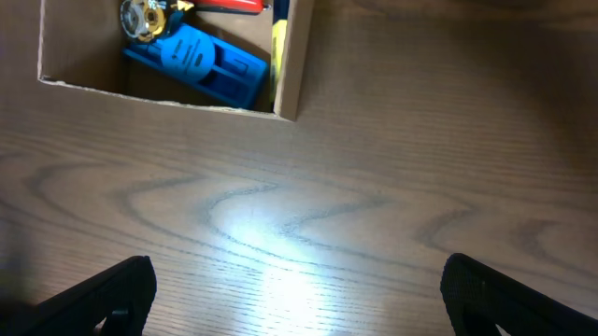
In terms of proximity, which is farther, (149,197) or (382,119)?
(149,197)

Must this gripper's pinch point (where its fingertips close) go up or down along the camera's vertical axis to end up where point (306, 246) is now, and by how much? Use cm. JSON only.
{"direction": "down", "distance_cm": 5.1}

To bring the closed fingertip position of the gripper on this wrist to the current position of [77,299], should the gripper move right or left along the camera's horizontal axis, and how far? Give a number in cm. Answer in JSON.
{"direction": "left", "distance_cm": 5.0}

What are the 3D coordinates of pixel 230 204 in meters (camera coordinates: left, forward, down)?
(0.071, 0.328, 0.041)

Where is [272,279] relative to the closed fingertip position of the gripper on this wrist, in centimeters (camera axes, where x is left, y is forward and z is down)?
(2.6, 23.6, 8.9)

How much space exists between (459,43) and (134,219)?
0.39 meters

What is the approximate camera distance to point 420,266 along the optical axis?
0.31 meters

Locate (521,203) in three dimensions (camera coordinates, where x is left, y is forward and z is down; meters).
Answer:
(-0.222, 0.296, 0.037)

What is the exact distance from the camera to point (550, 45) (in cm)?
28.0

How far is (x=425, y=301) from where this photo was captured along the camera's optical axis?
31.6cm

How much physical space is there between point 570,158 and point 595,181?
3.2cm

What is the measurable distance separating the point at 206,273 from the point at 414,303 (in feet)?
0.75

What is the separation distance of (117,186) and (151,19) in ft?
0.60

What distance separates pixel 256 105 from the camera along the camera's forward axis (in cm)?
31.1

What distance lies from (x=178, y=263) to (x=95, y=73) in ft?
0.70

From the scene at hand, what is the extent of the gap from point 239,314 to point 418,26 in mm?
355

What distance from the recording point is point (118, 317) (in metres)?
0.08

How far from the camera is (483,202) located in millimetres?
300

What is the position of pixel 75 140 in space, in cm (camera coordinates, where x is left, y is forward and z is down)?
(25.0, 33.9, -3.0)

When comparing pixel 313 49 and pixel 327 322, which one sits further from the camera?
pixel 327 322

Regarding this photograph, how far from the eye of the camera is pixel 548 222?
0.969 feet

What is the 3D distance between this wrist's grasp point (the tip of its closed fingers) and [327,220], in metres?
0.23

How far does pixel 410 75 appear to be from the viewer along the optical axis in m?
0.29

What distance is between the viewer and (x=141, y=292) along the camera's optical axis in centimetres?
8.9

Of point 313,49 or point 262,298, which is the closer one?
point 313,49
